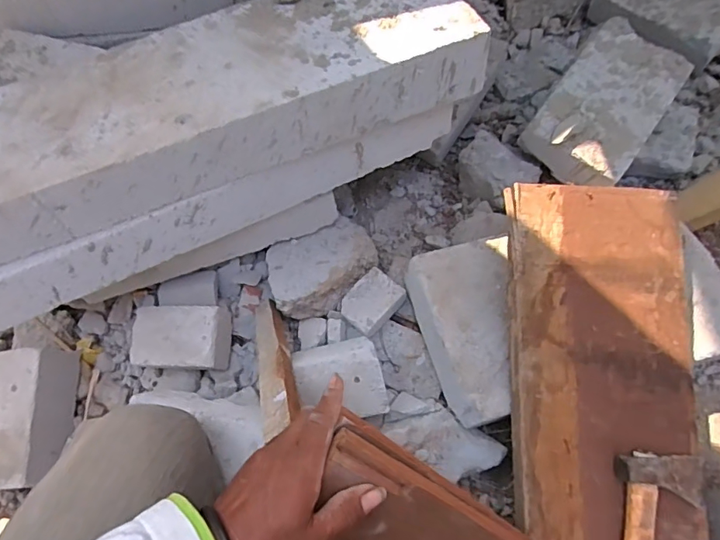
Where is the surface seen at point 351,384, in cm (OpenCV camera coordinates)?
(-1.2, 13.2, 55.0)

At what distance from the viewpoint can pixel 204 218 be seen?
535mm

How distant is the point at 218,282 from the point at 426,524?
0.427m

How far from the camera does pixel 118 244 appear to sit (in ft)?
1.665

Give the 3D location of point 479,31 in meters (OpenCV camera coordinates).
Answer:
(0.117, -0.238, 0.489)

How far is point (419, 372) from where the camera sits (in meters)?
0.612

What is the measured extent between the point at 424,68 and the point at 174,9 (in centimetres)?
41.1

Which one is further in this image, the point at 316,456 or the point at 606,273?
the point at 606,273

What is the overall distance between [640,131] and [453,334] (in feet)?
1.175

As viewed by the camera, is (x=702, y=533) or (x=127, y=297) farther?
(x=127, y=297)

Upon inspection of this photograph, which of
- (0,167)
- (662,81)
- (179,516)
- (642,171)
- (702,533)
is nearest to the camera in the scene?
(179,516)

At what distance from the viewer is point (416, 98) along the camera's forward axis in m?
0.520

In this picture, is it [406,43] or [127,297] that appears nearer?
[406,43]

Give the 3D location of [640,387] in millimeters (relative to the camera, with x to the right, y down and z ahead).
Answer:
(285, 120, 515)

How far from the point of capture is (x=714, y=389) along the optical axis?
2.064 ft

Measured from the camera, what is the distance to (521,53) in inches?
33.55

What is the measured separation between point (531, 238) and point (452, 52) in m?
0.208

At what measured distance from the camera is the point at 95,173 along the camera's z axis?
44.0cm

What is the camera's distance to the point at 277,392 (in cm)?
49.1

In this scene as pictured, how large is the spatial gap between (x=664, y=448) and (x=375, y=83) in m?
0.465

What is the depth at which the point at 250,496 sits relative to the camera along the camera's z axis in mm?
334

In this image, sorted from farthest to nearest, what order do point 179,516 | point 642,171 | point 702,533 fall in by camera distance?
point 642,171 > point 702,533 > point 179,516

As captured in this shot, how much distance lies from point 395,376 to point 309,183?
26.6 cm
